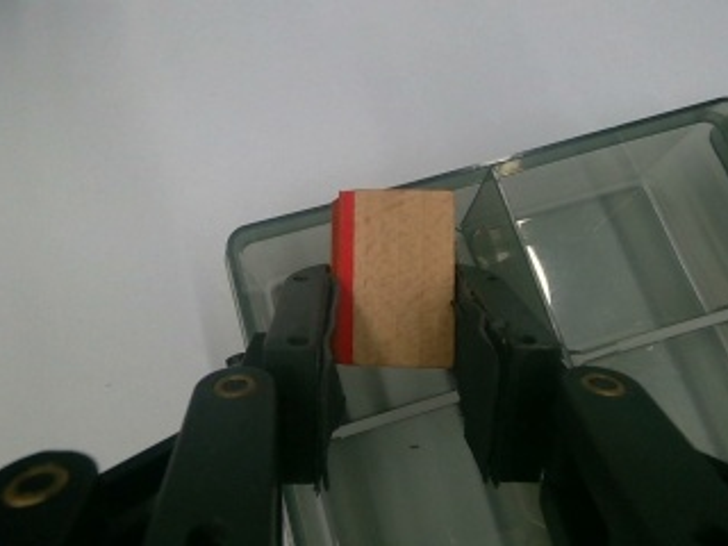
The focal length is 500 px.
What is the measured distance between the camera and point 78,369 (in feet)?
0.475

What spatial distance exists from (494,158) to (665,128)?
0.051 metres

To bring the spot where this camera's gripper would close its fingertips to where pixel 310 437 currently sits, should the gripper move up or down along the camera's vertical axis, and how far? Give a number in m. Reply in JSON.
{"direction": "down", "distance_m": 0.018}

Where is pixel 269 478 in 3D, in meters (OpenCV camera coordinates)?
(-0.010, 0.021, 0.051)

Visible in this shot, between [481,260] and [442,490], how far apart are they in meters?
0.065

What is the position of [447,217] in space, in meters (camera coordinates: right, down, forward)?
(0.014, -0.009, 0.083)

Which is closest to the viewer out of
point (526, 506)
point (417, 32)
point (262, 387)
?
point (262, 387)

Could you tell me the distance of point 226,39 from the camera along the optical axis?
7.01 inches

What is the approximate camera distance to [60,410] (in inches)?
5.57

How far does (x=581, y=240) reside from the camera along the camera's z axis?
15.3cm

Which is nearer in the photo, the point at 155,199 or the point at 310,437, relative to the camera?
the point at 310,437

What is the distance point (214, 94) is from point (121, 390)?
4.06 inches

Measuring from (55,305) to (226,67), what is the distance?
9.9 centimetres

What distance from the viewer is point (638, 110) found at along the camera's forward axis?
169 millimetres

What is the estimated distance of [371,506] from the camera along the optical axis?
0.133 m

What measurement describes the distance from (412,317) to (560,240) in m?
0.090

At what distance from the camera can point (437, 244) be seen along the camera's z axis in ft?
0.271

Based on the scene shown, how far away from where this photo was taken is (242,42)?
0.178m

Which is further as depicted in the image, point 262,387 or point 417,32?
point 417,32

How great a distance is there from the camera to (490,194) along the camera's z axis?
0.118 metres

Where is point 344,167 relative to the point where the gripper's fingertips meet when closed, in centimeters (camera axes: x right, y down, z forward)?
(-1.2, -4.1, 5.1)

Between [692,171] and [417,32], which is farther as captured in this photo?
[417,32]

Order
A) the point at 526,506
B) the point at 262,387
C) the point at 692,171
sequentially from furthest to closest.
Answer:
the point at 692,171
the point at 526,506
the point at 262,387

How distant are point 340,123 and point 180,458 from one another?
0.135 metres

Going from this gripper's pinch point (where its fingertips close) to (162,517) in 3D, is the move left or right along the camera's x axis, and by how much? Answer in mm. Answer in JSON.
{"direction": "left", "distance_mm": 25}

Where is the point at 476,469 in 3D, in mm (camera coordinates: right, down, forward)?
(31, 54, 136)

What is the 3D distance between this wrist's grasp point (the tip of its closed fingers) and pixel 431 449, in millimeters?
51
